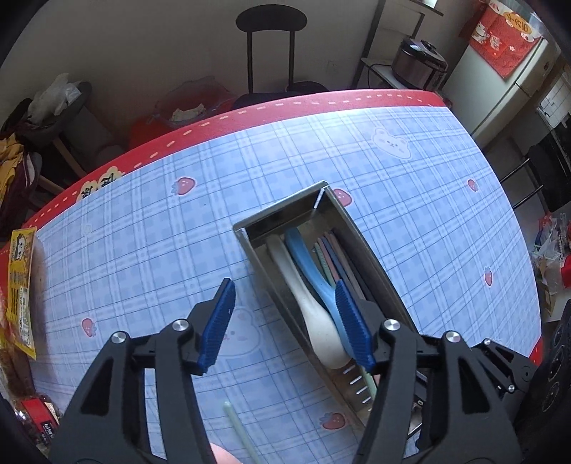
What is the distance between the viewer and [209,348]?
70 mm

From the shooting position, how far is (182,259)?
0.21 m

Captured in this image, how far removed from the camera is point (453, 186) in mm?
269

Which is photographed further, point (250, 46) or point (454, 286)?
point (250, 46)

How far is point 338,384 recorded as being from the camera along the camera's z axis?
0.18m

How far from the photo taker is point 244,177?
248 millimetres

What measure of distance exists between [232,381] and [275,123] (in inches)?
12.42

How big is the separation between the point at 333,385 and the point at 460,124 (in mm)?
544

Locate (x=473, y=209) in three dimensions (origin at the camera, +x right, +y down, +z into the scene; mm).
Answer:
(305, -31, 259)

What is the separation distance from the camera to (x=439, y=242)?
0.775 ft

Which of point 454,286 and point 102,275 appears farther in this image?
point 454,286

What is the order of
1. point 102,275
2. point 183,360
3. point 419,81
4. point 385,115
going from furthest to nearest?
1. point 419,81
2. point 385,115
3. point 102,275
4. point 183,360

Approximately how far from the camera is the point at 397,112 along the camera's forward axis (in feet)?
1.02

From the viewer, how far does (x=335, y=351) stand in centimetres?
17.6

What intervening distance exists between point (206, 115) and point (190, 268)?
0.82 metres

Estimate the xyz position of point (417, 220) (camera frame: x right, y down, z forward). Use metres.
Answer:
(0.167, -0.011, 0.244)

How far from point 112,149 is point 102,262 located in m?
0.94

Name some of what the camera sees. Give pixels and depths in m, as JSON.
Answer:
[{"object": "metal tray", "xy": [285, 210], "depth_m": 0.199}]
